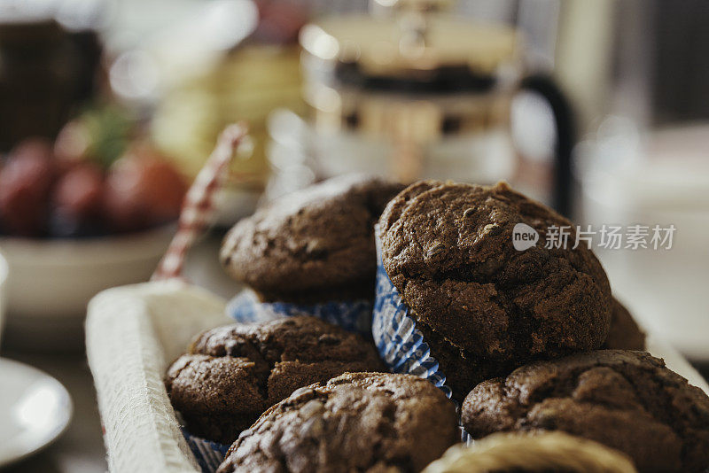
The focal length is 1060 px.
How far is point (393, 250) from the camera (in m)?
0.32
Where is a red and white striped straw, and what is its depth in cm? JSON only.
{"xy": [200, 202], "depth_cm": 42.1}
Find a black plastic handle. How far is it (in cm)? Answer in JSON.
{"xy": [563, 137], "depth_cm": 54.4}
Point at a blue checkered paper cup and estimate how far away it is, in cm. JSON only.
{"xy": [400, 331], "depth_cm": 33.1}
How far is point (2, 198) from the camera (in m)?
0.49
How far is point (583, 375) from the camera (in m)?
0.29
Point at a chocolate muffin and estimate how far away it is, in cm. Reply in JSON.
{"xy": [491, 280], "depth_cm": 31.4}
